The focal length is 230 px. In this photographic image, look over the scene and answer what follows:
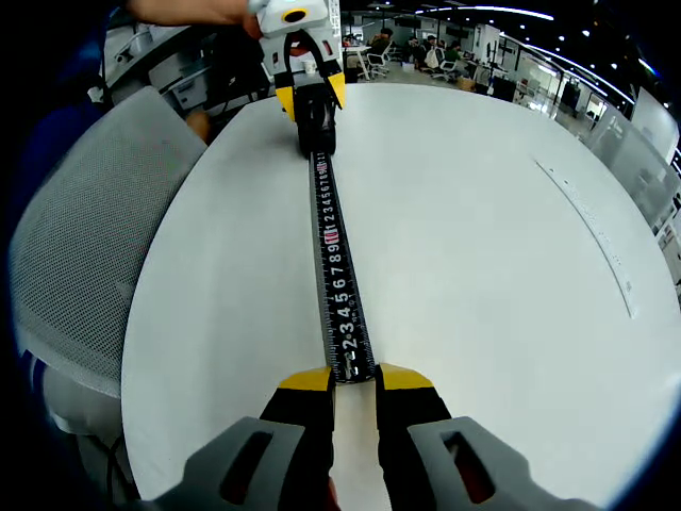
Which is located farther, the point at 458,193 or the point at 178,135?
the point at 178,135

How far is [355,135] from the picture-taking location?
0.283 metres

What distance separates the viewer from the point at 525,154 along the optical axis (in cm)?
27.0

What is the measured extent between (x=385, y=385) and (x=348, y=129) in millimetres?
328

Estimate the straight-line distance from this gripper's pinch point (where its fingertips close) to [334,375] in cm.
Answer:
2.4

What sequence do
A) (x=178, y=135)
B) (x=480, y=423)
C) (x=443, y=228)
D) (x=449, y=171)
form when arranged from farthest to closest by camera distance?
1. (x=178, y=135)
2. (x=449, y=171)
3. (x=443, y=228)
4. (x=480, y=423)

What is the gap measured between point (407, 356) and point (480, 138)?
1.162 ft

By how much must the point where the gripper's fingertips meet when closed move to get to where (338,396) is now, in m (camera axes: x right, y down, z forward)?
(-0.010, 0.018, -0.009)

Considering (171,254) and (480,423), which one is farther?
(171,254)

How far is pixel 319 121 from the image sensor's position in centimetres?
21.5

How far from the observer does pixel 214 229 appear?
19.9cm

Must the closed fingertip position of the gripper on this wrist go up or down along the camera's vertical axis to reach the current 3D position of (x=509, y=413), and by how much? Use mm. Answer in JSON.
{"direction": "down", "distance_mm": 41}

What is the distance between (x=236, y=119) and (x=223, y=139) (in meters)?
0.126

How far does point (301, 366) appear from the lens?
0.422ft

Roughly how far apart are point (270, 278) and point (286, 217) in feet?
0.207

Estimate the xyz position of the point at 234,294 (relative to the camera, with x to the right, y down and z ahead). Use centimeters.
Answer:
(-8.9, 2.6, 15.8)

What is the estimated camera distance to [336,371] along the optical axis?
11.0 cm

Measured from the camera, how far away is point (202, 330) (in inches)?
5.59

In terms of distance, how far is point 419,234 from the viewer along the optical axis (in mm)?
180

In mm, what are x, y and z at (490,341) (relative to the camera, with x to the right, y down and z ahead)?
(98, 55, 128)

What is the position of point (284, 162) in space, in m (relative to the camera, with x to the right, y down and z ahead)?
(-0.080, -0.123, 0.254)

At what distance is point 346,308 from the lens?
13.3 centimetres

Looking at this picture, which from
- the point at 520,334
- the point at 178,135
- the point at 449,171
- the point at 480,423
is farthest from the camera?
the point at 178,135

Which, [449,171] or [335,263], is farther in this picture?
[449,171]

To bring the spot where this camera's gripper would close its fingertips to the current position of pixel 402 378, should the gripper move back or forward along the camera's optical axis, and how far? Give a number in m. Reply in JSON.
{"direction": "back", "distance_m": 0.035}

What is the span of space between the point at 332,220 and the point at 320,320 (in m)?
0.078
